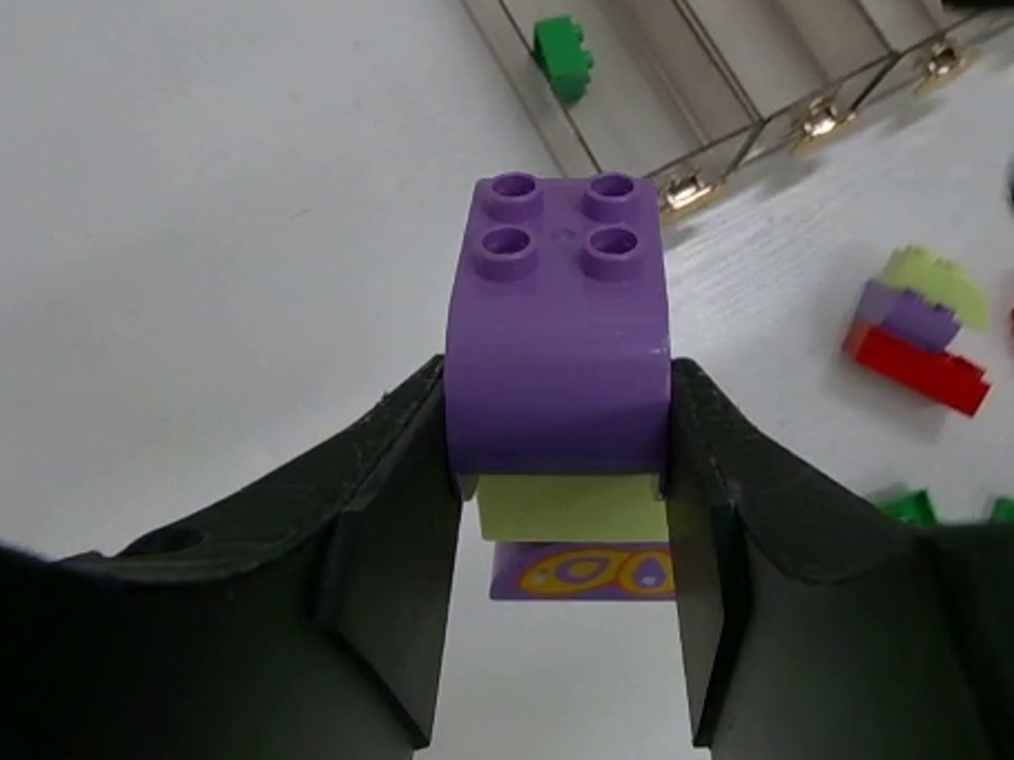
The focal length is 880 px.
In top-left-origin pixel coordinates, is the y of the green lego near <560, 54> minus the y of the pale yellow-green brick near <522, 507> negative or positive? Negative
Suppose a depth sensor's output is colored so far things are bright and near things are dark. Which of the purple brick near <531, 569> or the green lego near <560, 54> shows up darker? The purple brick
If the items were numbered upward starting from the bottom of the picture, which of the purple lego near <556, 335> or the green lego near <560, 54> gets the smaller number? The purple lego
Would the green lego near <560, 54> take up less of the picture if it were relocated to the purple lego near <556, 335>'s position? No
